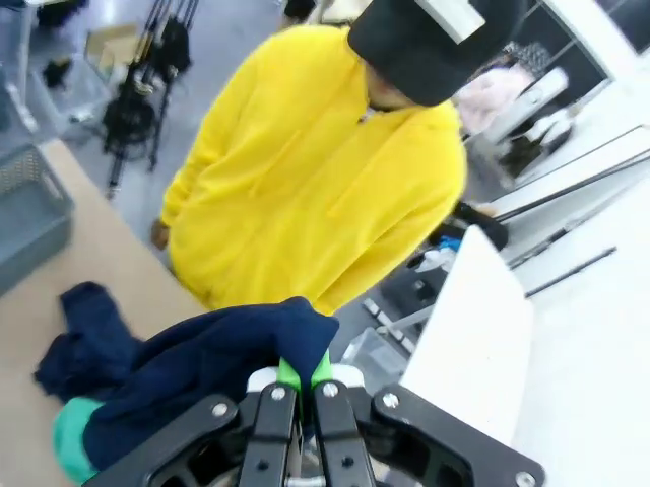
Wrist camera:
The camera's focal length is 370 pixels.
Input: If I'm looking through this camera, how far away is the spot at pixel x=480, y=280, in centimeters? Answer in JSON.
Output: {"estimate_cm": 152.8}
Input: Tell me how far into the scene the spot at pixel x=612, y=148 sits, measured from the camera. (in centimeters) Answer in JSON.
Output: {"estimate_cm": 288.4}
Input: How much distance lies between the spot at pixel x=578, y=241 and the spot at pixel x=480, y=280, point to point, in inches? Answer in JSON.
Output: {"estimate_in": 70.2}
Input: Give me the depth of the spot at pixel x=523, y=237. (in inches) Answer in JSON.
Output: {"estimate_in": 125.4}
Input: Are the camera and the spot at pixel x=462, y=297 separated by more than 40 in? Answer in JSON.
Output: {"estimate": true}
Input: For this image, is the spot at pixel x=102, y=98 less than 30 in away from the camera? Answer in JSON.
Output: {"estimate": false}
